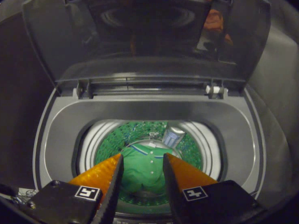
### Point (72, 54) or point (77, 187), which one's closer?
Point (77, 187)

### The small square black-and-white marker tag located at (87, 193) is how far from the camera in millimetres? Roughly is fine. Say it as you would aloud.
Sixty-one millimetres

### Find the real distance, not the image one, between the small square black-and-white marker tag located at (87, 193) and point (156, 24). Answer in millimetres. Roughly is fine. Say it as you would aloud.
One hundred ninety-nine millimetres

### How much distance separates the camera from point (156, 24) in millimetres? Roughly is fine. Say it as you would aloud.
One hundred twenty-four millimetres

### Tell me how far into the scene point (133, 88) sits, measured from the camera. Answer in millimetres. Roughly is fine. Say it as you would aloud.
One hundred ninety-eight millimetres

